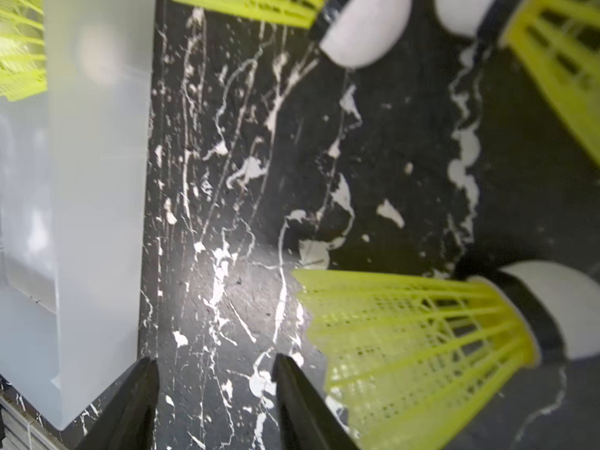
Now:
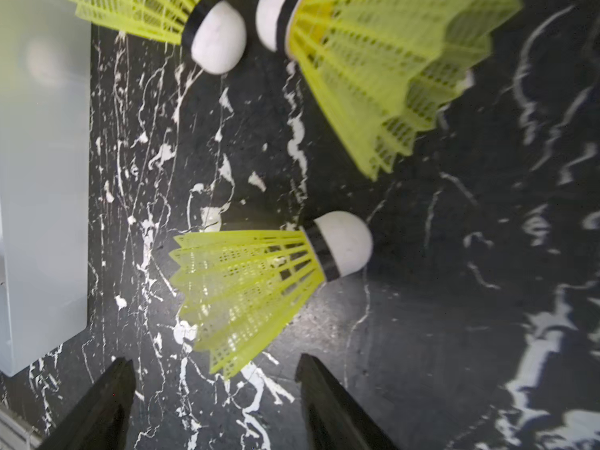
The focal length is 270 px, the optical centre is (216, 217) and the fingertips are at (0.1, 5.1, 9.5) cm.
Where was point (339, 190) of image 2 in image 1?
[533, 234]
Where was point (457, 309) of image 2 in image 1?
out of view
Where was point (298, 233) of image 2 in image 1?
[483, 289]
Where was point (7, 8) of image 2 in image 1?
out of view
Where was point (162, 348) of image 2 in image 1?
[232, 397]
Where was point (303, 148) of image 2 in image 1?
[475, 172]
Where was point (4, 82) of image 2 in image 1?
[59, 81]
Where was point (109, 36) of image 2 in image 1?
[179, 18]
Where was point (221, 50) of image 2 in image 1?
[376, 33]
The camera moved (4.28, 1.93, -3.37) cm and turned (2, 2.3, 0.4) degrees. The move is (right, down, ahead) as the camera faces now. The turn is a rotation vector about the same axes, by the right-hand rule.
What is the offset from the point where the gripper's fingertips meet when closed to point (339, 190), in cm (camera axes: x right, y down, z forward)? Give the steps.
In image 1: (533, 234)
Lens distortion: small
Without the rotation = (533, 234) rotated by (-2, -2.3, -0.4) degrees = (509, 240)
Shift in x = 509 − 339 = 170 px
Pixels from centre = 509 − 216 = 293 px
Depth = (focal length × move right − pixels from centre × move ahead) ÷ shift = (270 × 4.28 − 293 × (-3.37)) ÷ 170 = (1155.6 − (-987.41)) ÷ 170 = 2143.01 ÷ 170 = 12.6 cm
Right of the camera = (x − centre x) × depth ÷ focal length = (339 − 216) × 12.6 ÷ 270 = 5.7 cm
Down from the camera = (y − centre y) × depth ÷ focal length = (190 − 217) × 12.6 ÷ 270 = -1.3 cm
Offset = (right, down, depth) − fingertips = (5.7, -1.3, 12.6) − (0.1, 5.1, 9.5) = (5.6, -6.4, 3.1) cm
Between the fingers? no
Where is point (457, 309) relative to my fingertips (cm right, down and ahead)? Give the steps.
In image 1: out of view, so can't triangulate
Depth ≈ 11.3 cm
Right of the camera ≈ 10.2 cm
Down from the camera ≈ 3.6 cm
Offset = (right, down, depth) − fingertips = (10.2, 3.6, 11.3) − (0.1, 5.1, 9.5) = (10.1, -1.5, 1.8) cm
Between the fingers? no
